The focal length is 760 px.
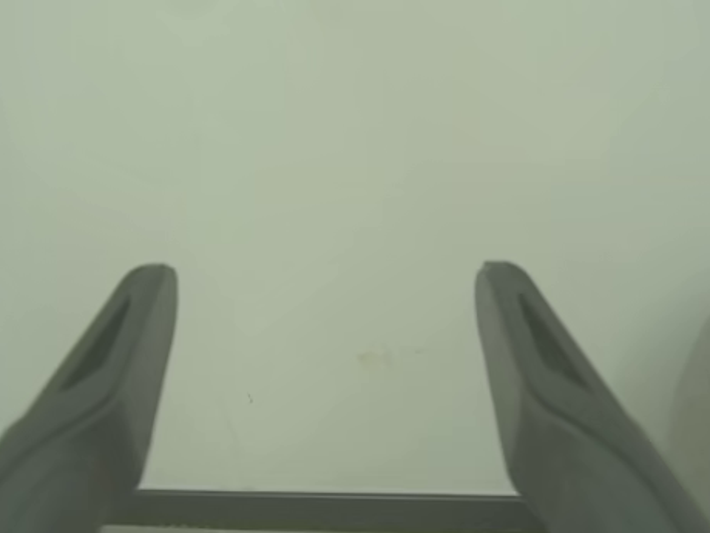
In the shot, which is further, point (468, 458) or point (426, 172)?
point (468, 458)

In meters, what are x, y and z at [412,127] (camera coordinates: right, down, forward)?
(0.043, -0.104, 0.563)

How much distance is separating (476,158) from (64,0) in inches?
13.25

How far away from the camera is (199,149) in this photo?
1.993ft

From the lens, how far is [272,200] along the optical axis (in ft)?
2.02

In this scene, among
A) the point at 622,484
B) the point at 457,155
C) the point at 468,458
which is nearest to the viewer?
the point at 622,484

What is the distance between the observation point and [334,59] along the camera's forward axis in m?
0.55

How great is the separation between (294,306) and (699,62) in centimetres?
36.7

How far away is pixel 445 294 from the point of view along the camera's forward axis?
624mm

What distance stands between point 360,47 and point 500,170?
0.453 ft

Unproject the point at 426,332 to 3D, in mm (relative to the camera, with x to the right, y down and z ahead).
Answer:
(61, 56, 645)

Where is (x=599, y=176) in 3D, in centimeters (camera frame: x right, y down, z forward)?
(17.9, -6.6, 55.2)

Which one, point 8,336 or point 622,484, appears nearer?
point 622,484

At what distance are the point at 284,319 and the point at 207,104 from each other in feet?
0.65

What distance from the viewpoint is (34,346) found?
74.1 cm

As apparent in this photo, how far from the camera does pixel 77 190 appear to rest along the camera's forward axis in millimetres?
648

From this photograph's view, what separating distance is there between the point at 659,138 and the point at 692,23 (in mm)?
79

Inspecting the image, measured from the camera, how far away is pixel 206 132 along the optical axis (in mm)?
600

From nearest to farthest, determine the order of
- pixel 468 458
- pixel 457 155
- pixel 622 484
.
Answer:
pixel 622 484 → pixel 457 155 → pixel 468 458

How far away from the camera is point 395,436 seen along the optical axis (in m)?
0.71

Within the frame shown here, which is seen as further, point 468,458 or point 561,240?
point 468,458

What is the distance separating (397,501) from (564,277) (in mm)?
291

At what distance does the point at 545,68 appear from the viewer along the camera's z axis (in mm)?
525
